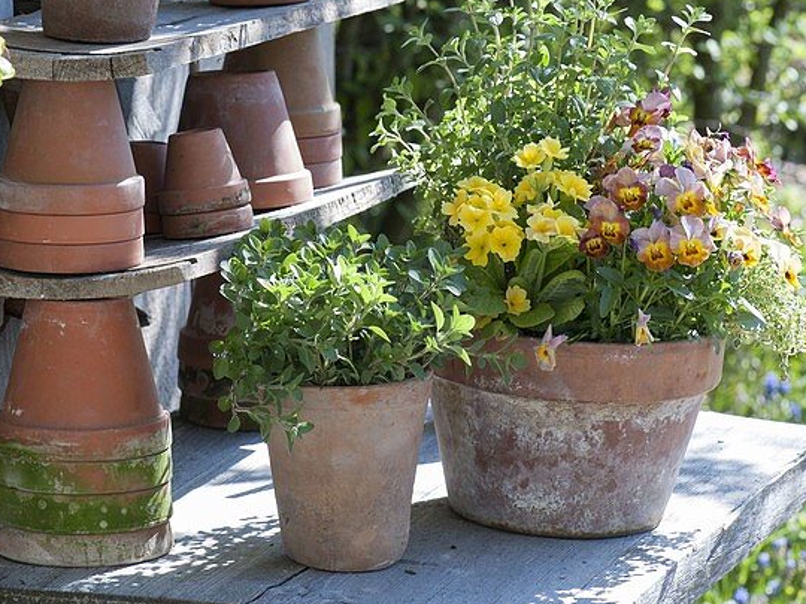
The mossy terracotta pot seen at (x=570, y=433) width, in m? approximately 0.248 m
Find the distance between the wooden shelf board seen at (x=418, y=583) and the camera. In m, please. approximately 2.179 m
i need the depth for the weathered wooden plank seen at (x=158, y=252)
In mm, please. approximately 2259 mm
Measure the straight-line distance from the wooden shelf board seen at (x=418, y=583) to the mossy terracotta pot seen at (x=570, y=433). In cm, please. approximately 19.3 cm
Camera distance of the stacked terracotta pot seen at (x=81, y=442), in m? approximately 2.191 m
